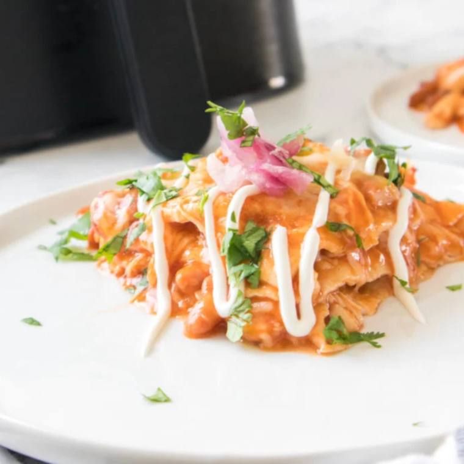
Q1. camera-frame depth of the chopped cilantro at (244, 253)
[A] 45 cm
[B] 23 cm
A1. A

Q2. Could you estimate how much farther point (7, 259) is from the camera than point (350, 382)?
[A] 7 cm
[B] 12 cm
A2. B

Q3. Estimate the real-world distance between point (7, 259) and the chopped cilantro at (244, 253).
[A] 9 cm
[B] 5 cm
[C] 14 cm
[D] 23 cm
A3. C

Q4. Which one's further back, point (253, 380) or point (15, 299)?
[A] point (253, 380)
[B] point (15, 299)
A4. B

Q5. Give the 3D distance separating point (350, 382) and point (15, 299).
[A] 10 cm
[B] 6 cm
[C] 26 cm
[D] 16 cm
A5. D

